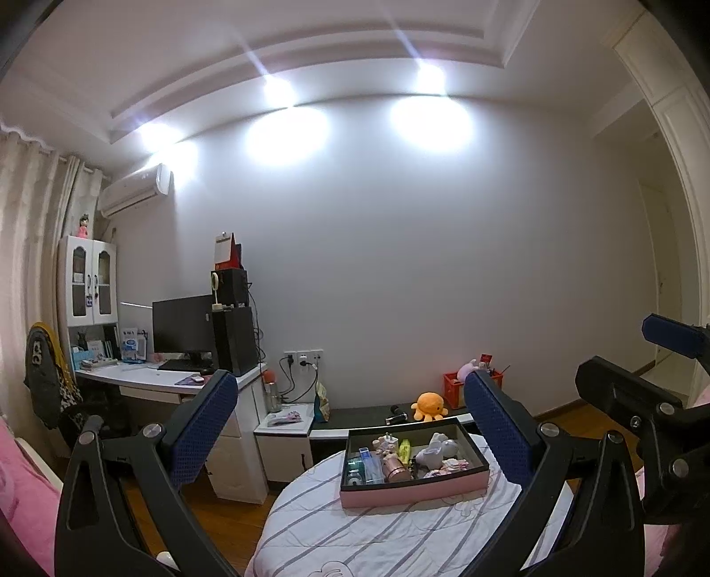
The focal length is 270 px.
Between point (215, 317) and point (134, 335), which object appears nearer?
point (215, 317)

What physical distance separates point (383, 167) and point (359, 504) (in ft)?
5.645

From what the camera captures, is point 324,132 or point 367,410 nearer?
point 367,410

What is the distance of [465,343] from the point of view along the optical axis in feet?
5.087

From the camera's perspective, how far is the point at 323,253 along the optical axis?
161.3 cm

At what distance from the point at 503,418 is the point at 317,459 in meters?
1.440

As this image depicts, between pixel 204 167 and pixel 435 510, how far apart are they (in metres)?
2.249

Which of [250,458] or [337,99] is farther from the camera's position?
[337,99]

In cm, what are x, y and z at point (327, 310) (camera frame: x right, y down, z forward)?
(-12.2, 10.6, 160.1)

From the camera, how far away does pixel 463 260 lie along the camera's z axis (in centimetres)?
156.8

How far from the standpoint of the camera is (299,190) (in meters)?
1.638

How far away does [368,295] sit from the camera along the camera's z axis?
1.590 metres

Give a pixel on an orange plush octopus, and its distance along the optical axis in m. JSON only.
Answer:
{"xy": [428, 405], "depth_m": 1.274}

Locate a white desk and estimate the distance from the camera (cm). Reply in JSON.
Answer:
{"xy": [147, 377], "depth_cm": 122.3}

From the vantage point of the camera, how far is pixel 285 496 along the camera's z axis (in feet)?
1.358

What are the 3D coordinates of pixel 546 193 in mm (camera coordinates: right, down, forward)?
(1472, -732, 1548)

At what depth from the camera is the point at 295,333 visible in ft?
5.277

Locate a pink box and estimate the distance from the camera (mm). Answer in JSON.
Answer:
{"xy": [413, 491], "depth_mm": 377}

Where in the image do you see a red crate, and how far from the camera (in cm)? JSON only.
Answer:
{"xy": [455, 386], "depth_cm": 135.1}

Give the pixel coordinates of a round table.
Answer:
[337,537]

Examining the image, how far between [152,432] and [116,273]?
2563 millimetres

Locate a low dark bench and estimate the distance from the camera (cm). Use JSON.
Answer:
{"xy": [368, 415], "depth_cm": 143.0}

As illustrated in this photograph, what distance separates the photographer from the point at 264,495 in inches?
44.64
